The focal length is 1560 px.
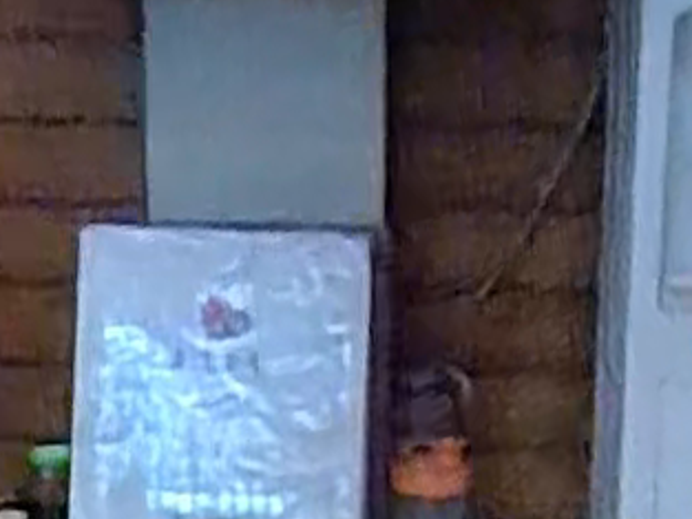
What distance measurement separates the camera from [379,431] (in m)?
1.853

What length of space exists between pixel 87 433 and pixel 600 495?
602mm

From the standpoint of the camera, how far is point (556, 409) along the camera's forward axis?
2.128 metres

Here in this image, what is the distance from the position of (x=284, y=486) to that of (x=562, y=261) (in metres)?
0.576

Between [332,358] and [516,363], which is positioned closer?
[332,358]

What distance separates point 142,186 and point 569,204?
58.3 cm

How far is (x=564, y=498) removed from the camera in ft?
6.947

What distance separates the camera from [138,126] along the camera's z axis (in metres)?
1.888

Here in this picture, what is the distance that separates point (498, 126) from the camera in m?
1.998

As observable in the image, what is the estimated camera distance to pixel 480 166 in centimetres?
200.4

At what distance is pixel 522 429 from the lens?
207.9 cm

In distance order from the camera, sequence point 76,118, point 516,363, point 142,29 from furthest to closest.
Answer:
1. point 516,363
2. point 76,118
3. point 142,29

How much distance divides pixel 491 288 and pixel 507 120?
223 millimetres

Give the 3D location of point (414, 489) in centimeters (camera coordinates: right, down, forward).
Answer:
(7.8, 26.1, 176.0)

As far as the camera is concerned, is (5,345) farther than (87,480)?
Yes

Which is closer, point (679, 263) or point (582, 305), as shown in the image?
point (679, 263)

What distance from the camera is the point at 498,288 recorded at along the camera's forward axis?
2.071 metres

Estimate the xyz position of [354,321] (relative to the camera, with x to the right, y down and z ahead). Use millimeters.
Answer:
(10, 69, 1721)

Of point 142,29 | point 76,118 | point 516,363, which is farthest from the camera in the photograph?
point 516,363

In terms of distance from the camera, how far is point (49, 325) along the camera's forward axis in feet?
6.094

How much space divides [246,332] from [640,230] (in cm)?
45.5

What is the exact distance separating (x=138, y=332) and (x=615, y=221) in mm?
571

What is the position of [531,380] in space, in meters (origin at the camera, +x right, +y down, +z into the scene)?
(0.251, 0.164, 2.099)
